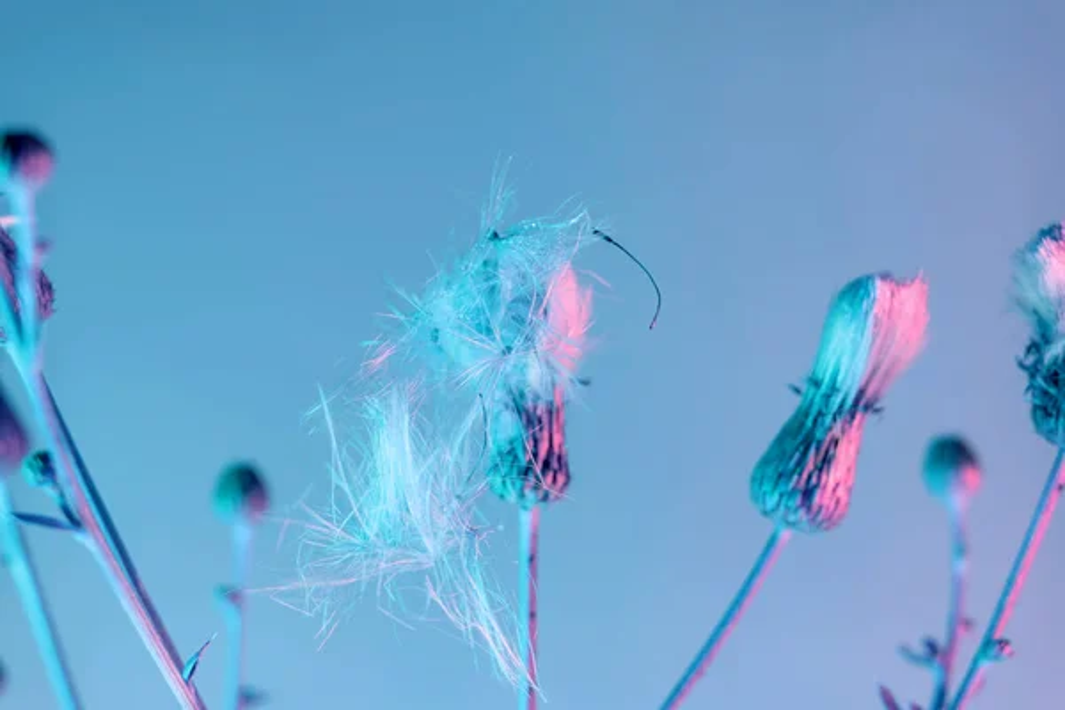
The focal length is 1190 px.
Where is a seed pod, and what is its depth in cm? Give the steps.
Location: (840, 402)
Edge pixels: (781, 526), (899, 281)
Size in pixels = √((899 − 781)² + (526 − 281)²) = 272 px
Physical size ≈ 2.3 cm
Distance = focal length × physical size / size in pixels = 1190 × 2.3 / 272 = 10.1 cm
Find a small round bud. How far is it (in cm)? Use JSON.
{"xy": [952, 471], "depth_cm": 10.2}
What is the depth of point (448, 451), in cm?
11.0
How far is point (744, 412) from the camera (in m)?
0.146
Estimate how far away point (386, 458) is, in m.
0.109
